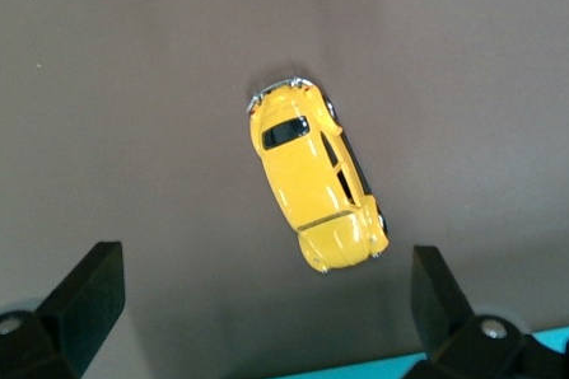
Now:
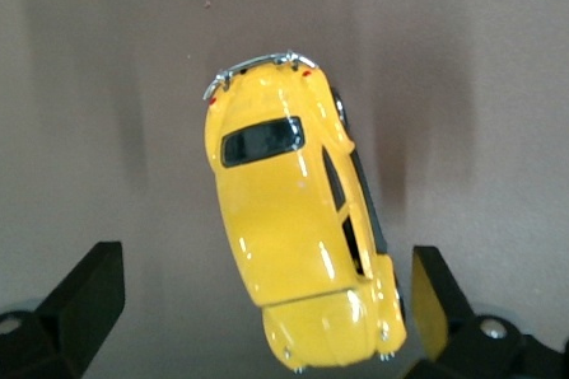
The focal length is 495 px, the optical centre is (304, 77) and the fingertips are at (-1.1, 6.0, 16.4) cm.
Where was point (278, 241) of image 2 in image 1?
[301, 189]
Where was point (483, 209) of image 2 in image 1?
[428, 159]
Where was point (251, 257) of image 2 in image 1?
[287, 200]
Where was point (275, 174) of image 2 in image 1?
[295, 151]
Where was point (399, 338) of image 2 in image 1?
[383, 244]
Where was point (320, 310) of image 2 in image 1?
[332, 229]
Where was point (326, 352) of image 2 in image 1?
[340, 257]
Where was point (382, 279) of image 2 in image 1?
[369, 209]
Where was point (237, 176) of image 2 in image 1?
[273, 154]
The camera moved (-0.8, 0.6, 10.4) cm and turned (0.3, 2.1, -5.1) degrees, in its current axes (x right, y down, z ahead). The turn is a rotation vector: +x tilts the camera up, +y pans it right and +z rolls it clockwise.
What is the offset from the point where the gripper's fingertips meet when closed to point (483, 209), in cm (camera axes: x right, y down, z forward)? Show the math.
Match in image 1: (428, 159)
Lens distortion: small
Corrected for the turn = (428, 159) rotated by (-0.3, -2.1, 5.1) degrees = (401, 171)
Disparity in x = 401 − 483 = -82 px
Pixels from centre = 401 − 304 = 97 px
Depth = (focal length × move right − pixels from centre × move ahead) / disparity = (495 × (-0.8) − 97 × 10.4) / (-82) = (-396 − 1008.8) / (-82) = -1404.8 / (-82) = 17.1 cm
Right of the camera = (x − centre x) × depth / focal length = (483 − 304) × 17.1 / 495 = 6.2 cm
Down from the camera = (y − centre y) × depth / focal length = (209 − 77) × 17.1 / 495 = 4.6 cm
Offset = (right, down, depth) − fingertips = (6.2, 4.6, 17.1) − (-1.1, 6.0, 16.4) = (7.3, -1.4, 0.7) cm
Between the fingers? no
